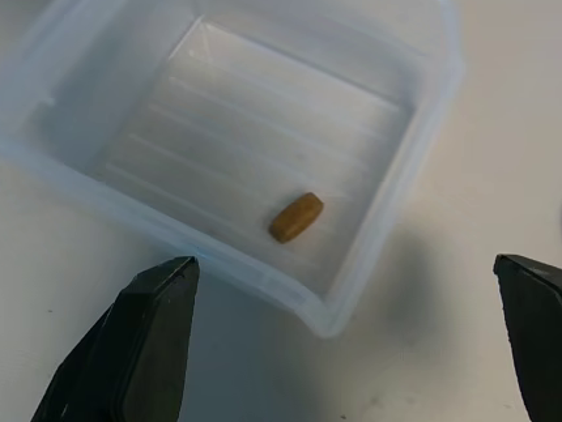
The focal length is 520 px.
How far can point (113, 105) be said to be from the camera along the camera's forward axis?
20.3 cm

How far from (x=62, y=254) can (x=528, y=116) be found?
18.1 cm

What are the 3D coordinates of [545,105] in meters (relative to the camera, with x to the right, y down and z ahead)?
(0.106, -0.043, 0.204)

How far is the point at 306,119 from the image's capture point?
196 mm

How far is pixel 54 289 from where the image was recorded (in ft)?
0.568

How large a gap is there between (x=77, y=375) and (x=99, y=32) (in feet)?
0.558

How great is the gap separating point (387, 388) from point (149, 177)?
0.360 ft

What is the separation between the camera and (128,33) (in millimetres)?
217

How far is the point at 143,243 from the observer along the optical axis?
179mm

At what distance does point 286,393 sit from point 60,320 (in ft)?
0.252

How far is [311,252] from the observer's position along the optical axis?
17.6 cm

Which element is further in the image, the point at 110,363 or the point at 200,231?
the point at 200,231

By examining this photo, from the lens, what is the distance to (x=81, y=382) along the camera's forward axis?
8.2 centimetres

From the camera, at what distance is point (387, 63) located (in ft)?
0.676

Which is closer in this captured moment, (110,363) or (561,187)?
(110,363)

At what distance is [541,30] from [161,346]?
209mm

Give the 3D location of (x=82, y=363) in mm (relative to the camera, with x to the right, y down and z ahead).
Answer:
(-33, 26, 86)

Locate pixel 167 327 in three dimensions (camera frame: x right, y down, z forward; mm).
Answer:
(-23, 24, 104)

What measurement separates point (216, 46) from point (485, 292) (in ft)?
0.458

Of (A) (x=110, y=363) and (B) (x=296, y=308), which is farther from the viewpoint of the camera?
(B) (x=296, y=308)

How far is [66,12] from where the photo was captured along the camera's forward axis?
0.208 metres
